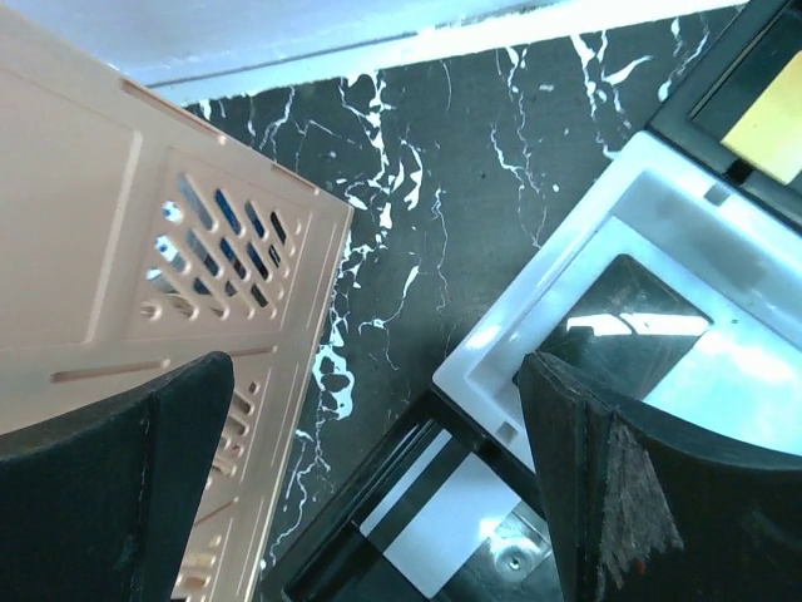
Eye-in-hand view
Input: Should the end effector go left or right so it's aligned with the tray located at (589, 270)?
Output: Right
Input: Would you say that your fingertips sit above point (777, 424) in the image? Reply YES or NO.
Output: YES
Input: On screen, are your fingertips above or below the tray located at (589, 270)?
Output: Below
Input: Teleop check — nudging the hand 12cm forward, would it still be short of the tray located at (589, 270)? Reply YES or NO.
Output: NO
